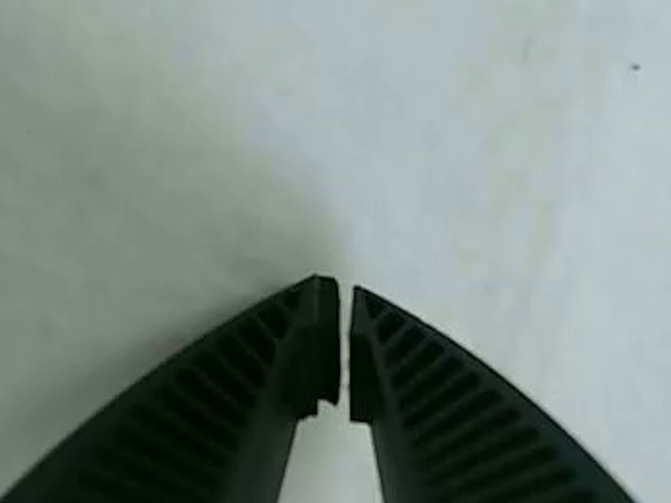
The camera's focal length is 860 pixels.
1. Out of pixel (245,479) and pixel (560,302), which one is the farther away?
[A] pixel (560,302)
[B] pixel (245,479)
A
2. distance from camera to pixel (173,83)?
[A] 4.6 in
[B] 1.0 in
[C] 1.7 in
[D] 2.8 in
A
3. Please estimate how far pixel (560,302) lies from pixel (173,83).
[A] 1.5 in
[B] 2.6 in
B
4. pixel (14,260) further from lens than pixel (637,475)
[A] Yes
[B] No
B
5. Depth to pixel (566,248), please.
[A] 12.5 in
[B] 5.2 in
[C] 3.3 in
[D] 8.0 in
B
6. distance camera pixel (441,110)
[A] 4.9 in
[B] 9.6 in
A
